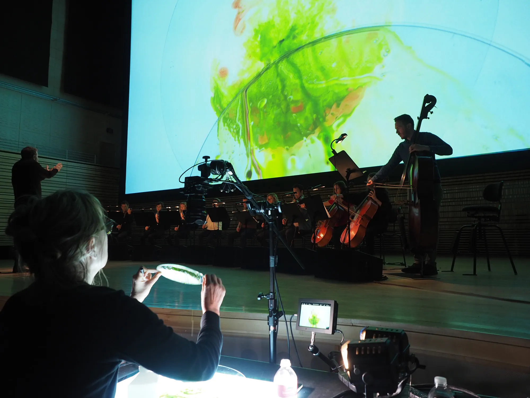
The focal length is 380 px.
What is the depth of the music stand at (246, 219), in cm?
587.5
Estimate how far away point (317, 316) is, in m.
1.762
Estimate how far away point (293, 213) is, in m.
4.656
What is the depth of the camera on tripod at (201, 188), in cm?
164.6
